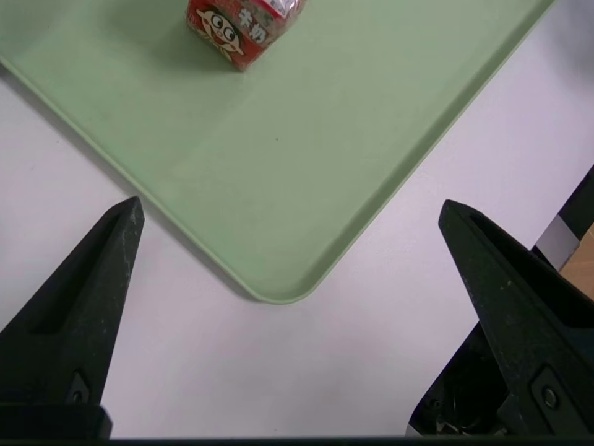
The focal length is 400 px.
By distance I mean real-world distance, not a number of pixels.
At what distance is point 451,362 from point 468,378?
0.067ft

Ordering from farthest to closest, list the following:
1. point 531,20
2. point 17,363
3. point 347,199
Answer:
point 531,20
point 347,199
point 17,363

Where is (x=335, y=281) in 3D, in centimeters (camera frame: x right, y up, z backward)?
(2.7, -4.3, -29.7)

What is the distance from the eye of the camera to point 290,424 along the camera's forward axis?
286 mm

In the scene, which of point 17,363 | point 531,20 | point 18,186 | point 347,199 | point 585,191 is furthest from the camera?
point 585,191

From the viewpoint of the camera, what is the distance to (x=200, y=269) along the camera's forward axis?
0.26 meters

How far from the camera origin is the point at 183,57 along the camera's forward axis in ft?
0.82

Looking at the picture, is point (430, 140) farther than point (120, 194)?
Yes

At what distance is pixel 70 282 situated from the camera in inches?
3.22

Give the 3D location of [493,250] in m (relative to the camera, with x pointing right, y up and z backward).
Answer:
(0.048, -0.007, -0.102)

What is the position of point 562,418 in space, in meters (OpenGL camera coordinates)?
(0.050, -0.037, -0.079)

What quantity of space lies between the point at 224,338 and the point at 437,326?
175mm

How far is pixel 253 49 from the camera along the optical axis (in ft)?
0.74

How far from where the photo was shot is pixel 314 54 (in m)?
0.28

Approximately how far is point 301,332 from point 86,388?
22.0cm

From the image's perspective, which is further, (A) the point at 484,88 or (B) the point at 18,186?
(A) the point at 484,88

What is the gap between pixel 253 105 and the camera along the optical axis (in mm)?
269

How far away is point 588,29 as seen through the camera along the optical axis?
15.26 inches

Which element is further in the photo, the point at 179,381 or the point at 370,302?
the point at 370,302

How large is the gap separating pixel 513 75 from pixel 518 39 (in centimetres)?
3.1

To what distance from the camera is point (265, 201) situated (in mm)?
273

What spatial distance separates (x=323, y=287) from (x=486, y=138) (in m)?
0.19

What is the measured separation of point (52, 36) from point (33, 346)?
8.82 inches
